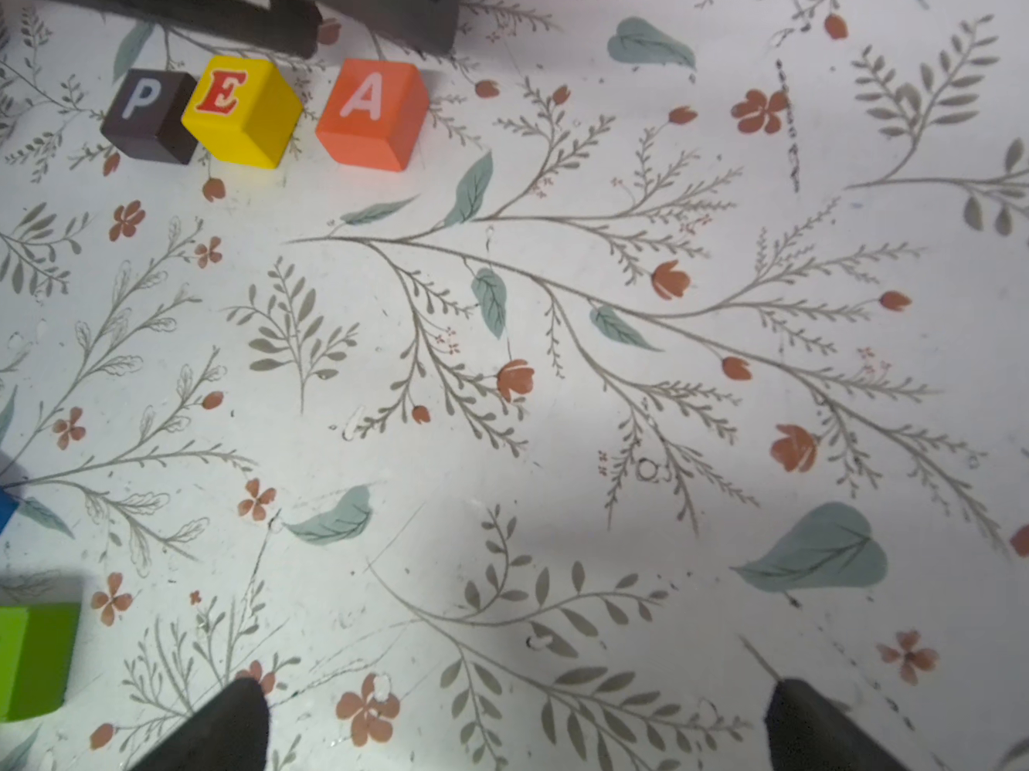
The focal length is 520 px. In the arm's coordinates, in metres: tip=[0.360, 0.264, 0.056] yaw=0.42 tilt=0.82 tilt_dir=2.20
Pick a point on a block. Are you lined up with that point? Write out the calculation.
Block: at (374, 113)
Going straight down, the gripper lands at: (555, 687)
Error right in the image ≈ -0.056 m
Error up in the image ≈ 0.165 m
Image right, in the arm's axes = (cos(yaw), sin(yaw)) = (cos(0.42), sin(0.42)) = (0.913, 0.408)
Image up, in the arm's axes = (-sin(yaw), cos(yaw)) = (-0.408, 0.913)
Move = error right × image right + error up × image up = -0.056 × (0.913, 0.408) + 0.165 × (-0.408, 0.913) = (-0.118, 0.128) m
Goal = tip + move = (0.360, 0.264) + (-0.118, 0.128) = (0.242, 0.392) m
Distance to move = √((-0.118)² + 0.128²) = 0.174 m
Lined up (within 0.02 m)? 0.174 ≥ 0.02, so no
